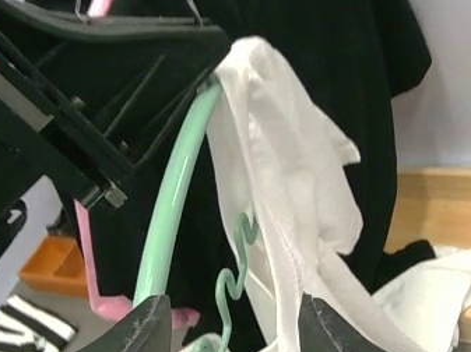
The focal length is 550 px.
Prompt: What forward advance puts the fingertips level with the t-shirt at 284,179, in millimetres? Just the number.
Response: 161

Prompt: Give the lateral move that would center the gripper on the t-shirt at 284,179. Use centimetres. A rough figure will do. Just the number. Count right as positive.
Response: 3

